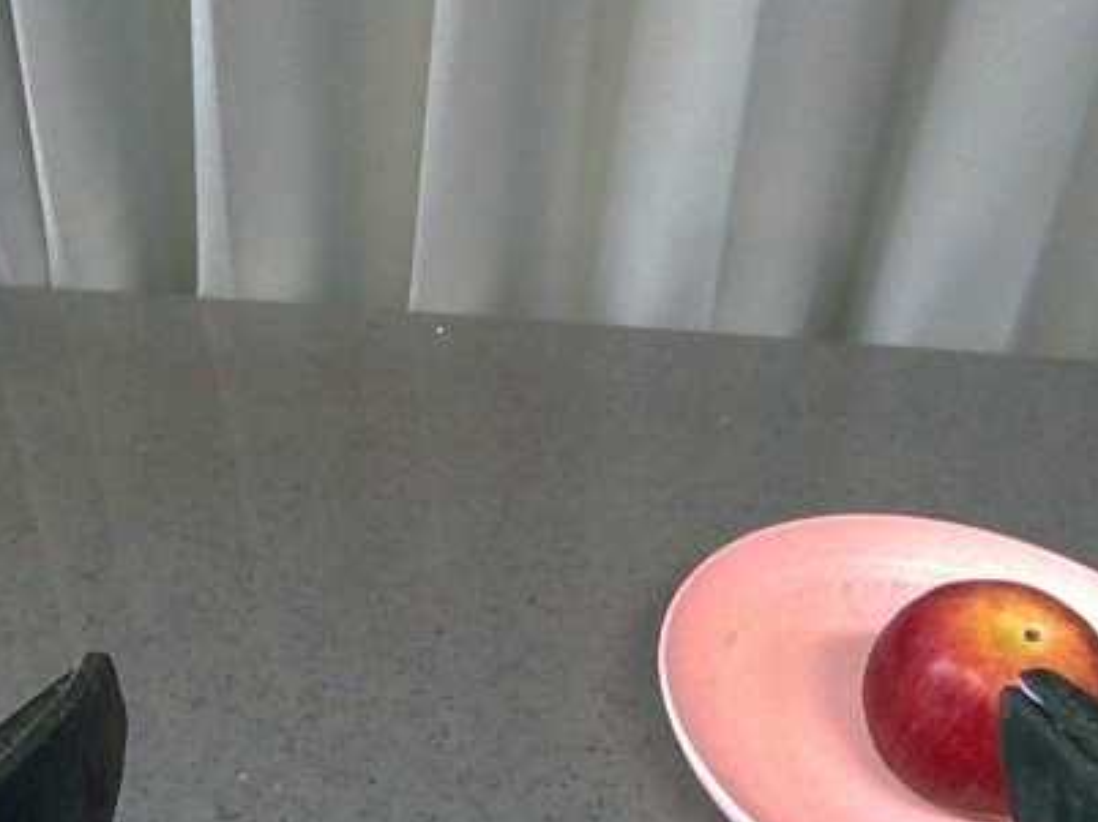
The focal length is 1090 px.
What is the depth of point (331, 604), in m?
0.489
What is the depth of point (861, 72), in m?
0.633
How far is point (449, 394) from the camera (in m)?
0.663
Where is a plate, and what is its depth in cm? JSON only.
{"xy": [782, 705], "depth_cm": 42.8}
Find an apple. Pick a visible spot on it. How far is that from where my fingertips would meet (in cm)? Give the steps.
Where the fingertips would meet: at (546, 702), depth ≈ 10.2 cm
Apple: at (973, 681), depth ≈ 35.6 cm
Forward = object depth - fingertip depth = 35.6 - 10.2 = 25.4 cm
Right of the fingertips ≈ 16.3 cm
Down from the fingertips ≈ 4.7 cm
Distance = sqrt(forward^2 + right^2 + down^2) = sqrt(25.4^2 + 16.3^2 + 4.7^2) = 30.5 cm
